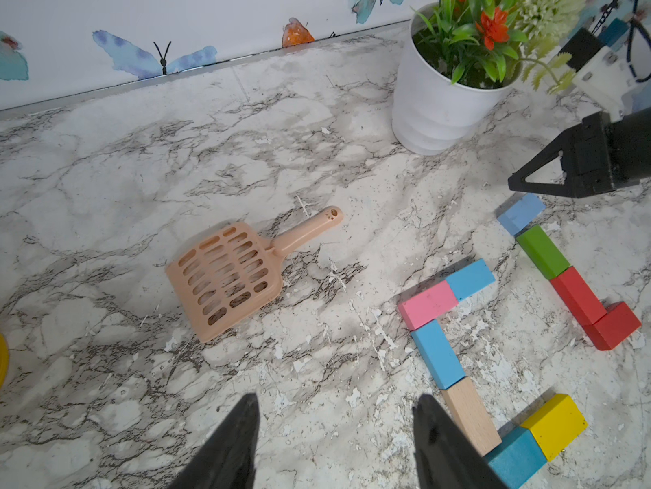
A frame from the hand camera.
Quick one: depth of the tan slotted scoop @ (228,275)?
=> About 0.272 m.
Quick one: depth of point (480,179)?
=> About 0.378 m.
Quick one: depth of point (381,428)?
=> About 0.258 m.
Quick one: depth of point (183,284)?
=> About 0.274 m.
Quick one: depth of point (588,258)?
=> About 0.352 m.
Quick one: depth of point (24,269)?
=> About 0.277 m.
